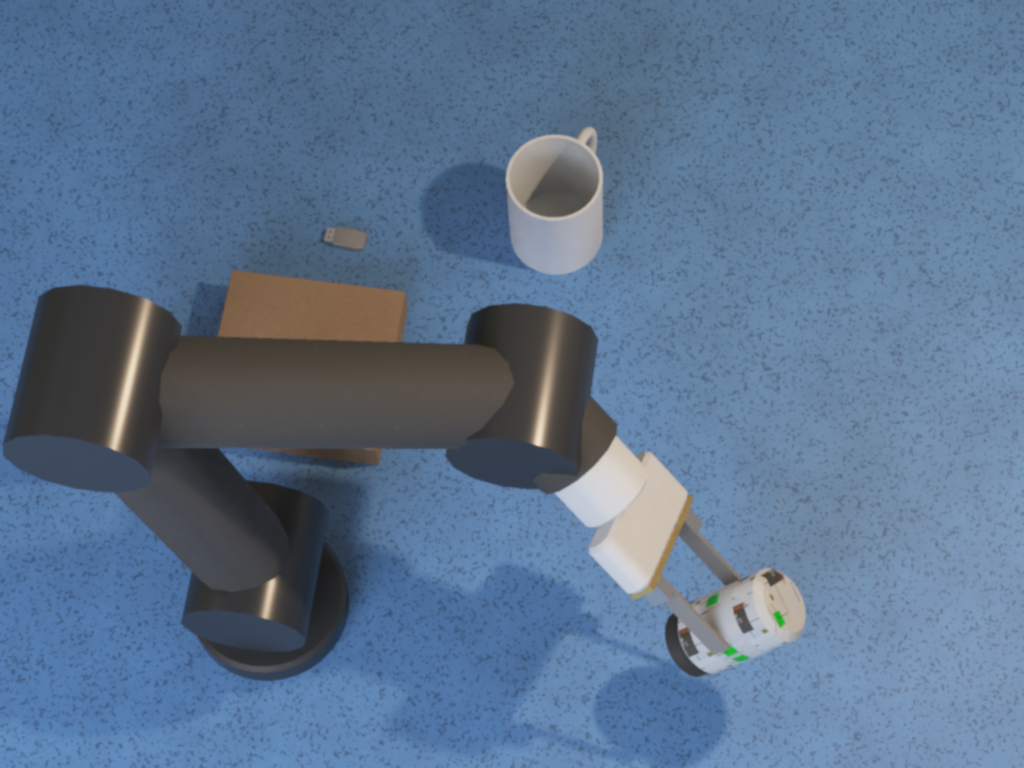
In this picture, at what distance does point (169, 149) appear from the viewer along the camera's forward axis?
2412 mm

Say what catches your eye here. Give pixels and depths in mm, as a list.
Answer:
- plug [346, 238]: 2359 mm

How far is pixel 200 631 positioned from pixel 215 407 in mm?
375

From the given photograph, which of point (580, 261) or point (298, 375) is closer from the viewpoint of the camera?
point (298, 375)

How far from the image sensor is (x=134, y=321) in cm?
176.8

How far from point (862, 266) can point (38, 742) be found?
34.38 inches

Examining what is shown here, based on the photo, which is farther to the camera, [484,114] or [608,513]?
[484,114]

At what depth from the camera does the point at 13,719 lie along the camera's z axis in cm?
219.2

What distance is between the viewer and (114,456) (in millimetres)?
1746

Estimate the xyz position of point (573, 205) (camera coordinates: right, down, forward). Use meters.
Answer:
(0.059, -0.170, 2.369)

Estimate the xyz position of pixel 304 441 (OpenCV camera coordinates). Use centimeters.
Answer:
(-15.6, 4.3, 186.7)

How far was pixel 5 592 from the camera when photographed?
223.9 centimetres

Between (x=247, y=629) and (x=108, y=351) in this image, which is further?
(x=247, y=629)

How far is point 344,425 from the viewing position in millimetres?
1871

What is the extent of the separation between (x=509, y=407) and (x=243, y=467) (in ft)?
1.387

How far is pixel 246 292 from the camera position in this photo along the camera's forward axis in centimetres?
230.6

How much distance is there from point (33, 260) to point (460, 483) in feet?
1.547

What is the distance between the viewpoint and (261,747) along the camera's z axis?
217.4 cm
